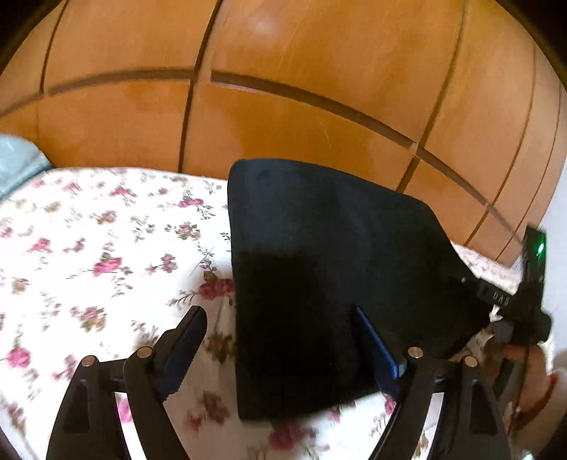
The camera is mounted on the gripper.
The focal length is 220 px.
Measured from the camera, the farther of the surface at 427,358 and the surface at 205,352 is the surface at 205,352.
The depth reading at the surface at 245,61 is 21 cm.
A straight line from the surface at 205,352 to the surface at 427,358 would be 12 cm long.
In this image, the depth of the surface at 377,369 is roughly 7 cm.
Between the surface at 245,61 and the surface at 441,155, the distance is 37 cm.
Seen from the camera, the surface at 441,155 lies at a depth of 30 cm.
